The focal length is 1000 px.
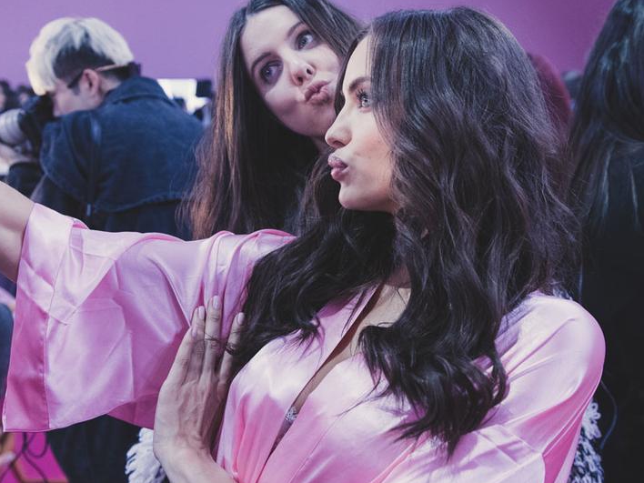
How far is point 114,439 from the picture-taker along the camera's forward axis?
206 centimetres

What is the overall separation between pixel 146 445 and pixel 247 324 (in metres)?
0.38

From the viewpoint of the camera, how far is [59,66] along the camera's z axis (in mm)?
2341

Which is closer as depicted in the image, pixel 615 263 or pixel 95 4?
pixel 615 263

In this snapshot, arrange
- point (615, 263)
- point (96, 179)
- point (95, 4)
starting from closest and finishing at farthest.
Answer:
1. point (615, 263)
2. point (96, 179)
3. point (95, 4)

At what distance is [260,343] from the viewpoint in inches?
44.1

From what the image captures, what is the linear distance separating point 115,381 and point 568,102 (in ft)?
4.93

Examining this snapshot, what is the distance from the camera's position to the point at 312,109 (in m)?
1.53

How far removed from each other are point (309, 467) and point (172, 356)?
26 centimetres

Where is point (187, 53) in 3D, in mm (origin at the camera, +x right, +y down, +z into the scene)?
(-1351, -1897, 10039)

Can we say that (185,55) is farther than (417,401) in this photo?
Yes

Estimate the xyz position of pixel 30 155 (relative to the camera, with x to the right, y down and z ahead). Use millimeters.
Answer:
(-695, -204, 2350)

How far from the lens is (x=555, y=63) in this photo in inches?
411

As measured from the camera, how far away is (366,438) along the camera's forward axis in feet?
3.19

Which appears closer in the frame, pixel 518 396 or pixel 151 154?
pixel 518 396

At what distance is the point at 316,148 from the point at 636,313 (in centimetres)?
55

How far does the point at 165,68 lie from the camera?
32.9 feet

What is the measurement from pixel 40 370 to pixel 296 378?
0.96 feet

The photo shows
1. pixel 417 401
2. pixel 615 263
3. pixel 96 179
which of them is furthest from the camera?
pixel 96 179

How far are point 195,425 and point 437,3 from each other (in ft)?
31.9

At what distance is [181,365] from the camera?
1.10 m

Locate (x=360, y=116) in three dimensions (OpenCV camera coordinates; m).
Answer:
(0.04, -0.13, 1.04)

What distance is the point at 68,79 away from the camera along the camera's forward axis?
7.67 feet
